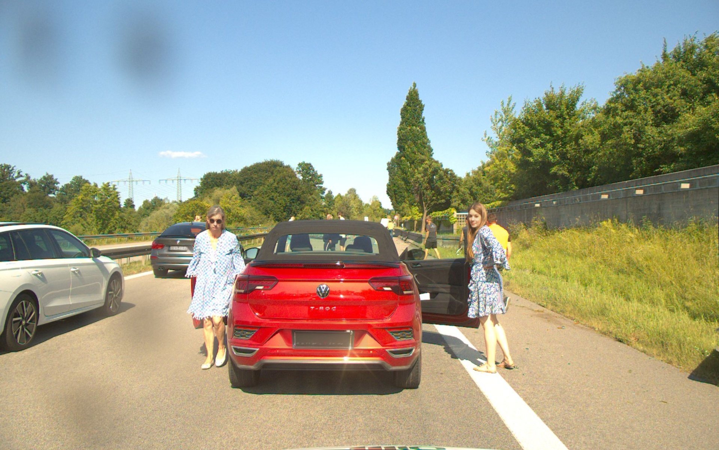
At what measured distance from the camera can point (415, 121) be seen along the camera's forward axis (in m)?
63.2

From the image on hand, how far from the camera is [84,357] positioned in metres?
6.80

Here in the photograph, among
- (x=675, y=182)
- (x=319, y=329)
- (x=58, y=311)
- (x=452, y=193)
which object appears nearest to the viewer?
(x=319, y=329)

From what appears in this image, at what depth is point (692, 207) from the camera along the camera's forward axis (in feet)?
51.4

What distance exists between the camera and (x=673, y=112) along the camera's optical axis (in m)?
20.0

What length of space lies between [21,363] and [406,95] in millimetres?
59225

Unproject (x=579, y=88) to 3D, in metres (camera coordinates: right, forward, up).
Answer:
(9.89, 27.86, 5.82)

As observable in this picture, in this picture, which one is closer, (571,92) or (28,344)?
(28,344)

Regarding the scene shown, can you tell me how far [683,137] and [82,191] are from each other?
65016mm

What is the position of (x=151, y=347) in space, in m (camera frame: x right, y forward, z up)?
(-2.66, 7.53, -1.49)

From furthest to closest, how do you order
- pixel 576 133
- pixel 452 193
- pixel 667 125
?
pixel 452 193 > pixel 576 133 > pixel 667 125

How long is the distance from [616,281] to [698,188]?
10.4 feet

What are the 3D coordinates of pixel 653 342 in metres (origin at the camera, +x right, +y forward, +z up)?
(3.71, 7.79, -1.49)

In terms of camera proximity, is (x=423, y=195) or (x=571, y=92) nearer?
(x=571, y=92)

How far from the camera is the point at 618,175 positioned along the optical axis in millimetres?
23743

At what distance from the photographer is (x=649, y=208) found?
706 inches

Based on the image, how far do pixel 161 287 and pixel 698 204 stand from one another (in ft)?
44.1

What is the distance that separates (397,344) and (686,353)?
4011 mm

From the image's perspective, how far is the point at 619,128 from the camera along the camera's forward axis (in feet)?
65.4

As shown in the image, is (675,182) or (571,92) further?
(571,92)

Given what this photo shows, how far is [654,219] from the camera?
57.8 ft

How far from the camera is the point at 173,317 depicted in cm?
972

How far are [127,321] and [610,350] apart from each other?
276 inches
